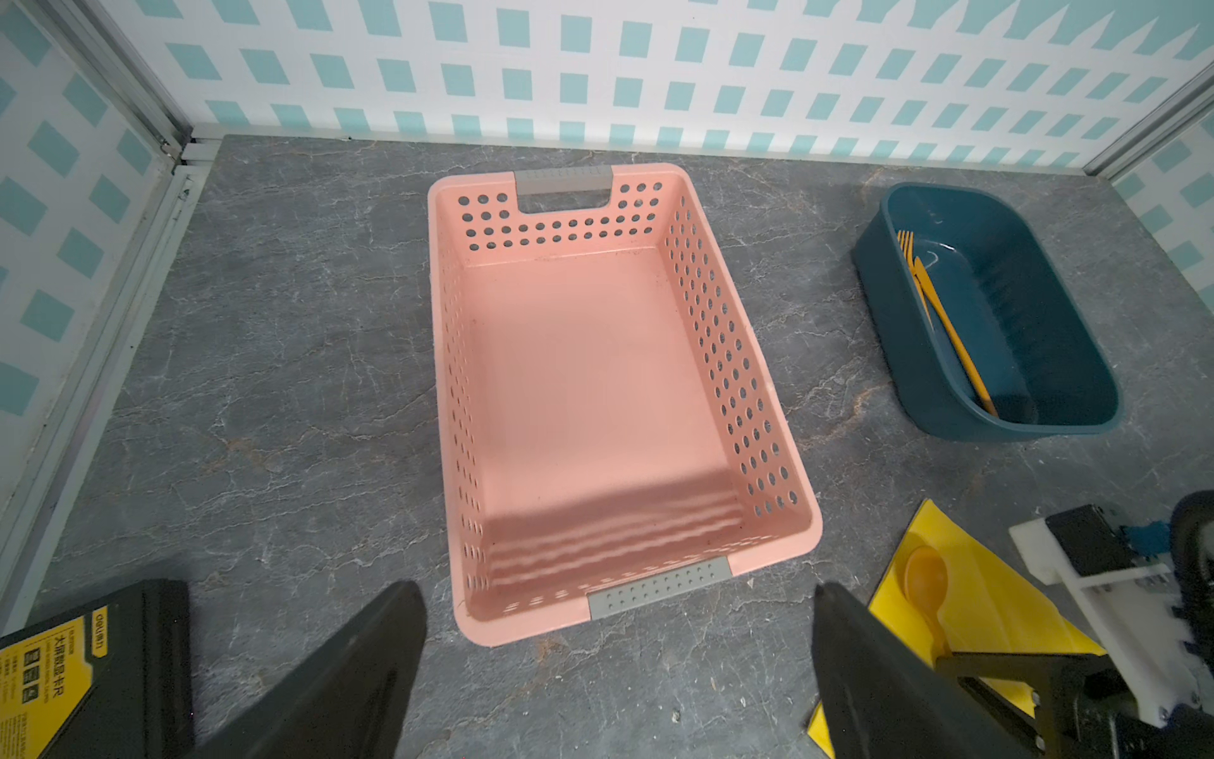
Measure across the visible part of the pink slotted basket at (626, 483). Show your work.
Real size ≈ 29.9 cm
Opposite edges: (605, 166), (641, 605)
Apparent size = sqrt((641 - 605)^2 + (605 - 166)^2) = 440 px
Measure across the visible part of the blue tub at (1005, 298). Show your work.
Real size ≈ 17.6 cm
Opposite edges: (882, 347), (1064, 287)
Apparent size = sqrt((1064 - 882)^2 + (347 - 287)^2) = 192 px
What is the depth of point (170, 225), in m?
0.390
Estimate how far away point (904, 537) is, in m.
0.341
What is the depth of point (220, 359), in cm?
32.9
